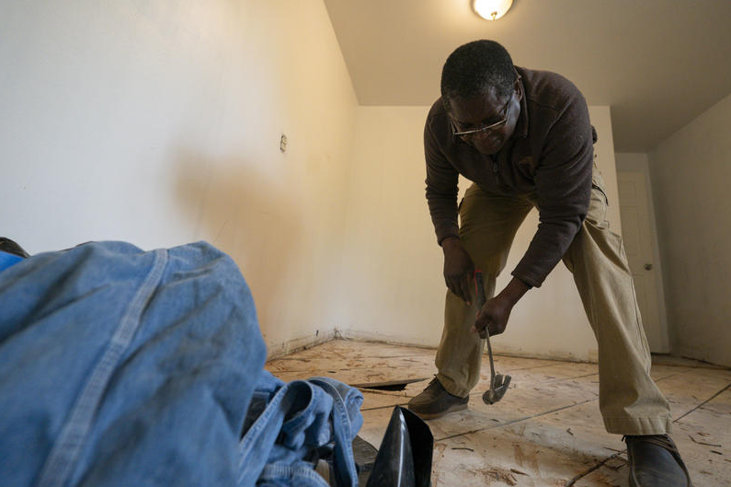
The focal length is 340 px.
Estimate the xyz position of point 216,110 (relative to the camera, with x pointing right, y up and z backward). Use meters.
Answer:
(-0.56, 0.51, -1.33)

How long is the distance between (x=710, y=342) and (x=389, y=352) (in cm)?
312

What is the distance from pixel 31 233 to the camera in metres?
0.81

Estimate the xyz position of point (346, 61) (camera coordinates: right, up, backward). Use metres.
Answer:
(-0.15, 1.61, -2.92)

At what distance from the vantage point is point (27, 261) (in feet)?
1.27

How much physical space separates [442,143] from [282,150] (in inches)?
39.9

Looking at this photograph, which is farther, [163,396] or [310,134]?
[310,134]

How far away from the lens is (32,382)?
300 mm

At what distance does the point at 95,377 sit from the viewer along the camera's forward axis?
33 cm

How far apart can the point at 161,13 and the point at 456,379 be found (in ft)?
4.98

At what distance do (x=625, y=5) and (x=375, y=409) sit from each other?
2.96 m

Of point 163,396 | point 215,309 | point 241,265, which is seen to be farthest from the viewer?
point 241,265

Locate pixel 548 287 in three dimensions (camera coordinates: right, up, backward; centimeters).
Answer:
(166, -39, -286)

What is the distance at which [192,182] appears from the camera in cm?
126

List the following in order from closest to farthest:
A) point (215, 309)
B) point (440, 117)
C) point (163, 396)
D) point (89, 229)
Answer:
point (163, 396) → point (215, 309) → point (89, 229) → point (440, 117)

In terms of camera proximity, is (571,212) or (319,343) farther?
(319,343)

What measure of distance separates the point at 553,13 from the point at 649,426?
261cm

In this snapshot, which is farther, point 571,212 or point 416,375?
point 416,375

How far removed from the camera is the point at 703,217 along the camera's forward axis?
9.76 ft

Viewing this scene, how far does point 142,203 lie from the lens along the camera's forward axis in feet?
3.52

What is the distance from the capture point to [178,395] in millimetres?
324

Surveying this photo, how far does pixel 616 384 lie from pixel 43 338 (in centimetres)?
116

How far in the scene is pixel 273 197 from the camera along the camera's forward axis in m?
1.83
